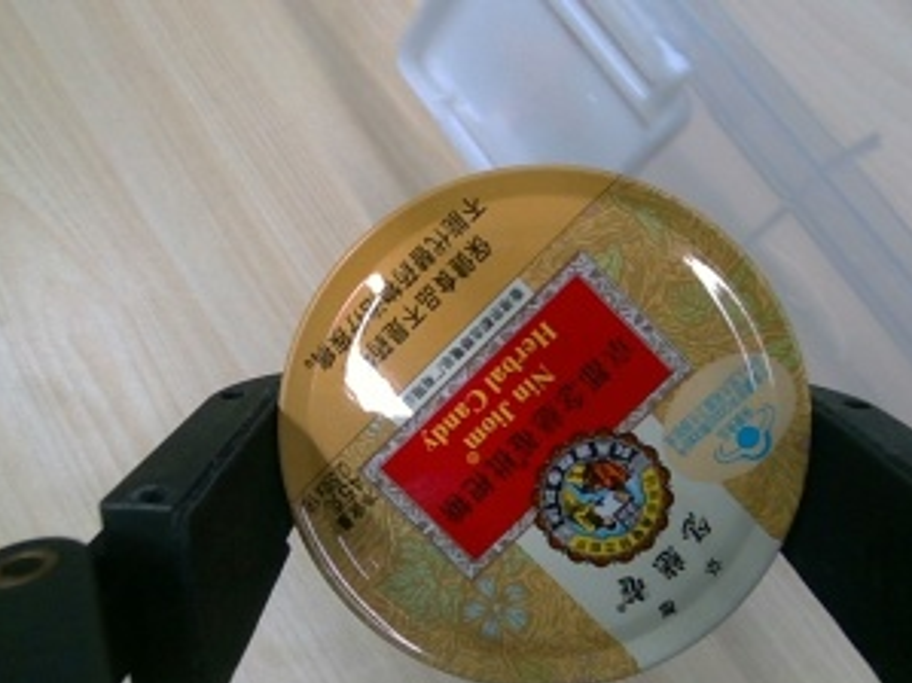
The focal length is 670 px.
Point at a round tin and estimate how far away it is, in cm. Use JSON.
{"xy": [544, 419], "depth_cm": 8.2}
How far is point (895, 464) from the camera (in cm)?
7.3
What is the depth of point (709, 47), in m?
0.13
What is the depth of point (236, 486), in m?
0.08
